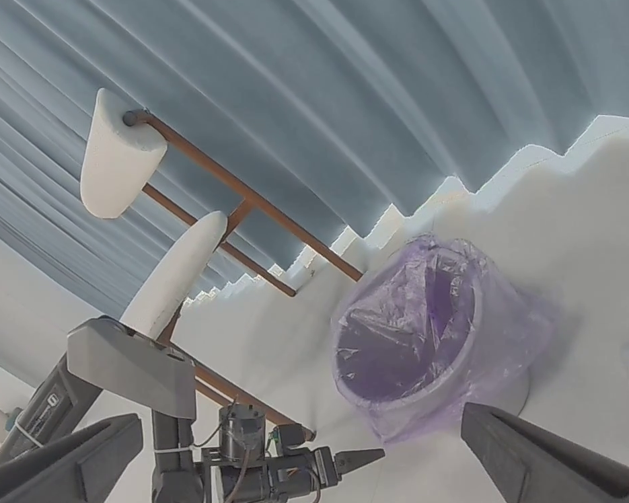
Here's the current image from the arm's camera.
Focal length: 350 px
**Is the gap between the camera and point <413, 233> smaller than 200 cm? Yes or no?**
yes

**Are the camera and point <11, 66> separated by more than 40 cm? Yes or no?**
yes

**How much farther from the camera is point <263, 360> than point <427, 120>? No need to be exact.**
43 cm

**distance camera point <42, 106>
No need to be exact.**
104 cm

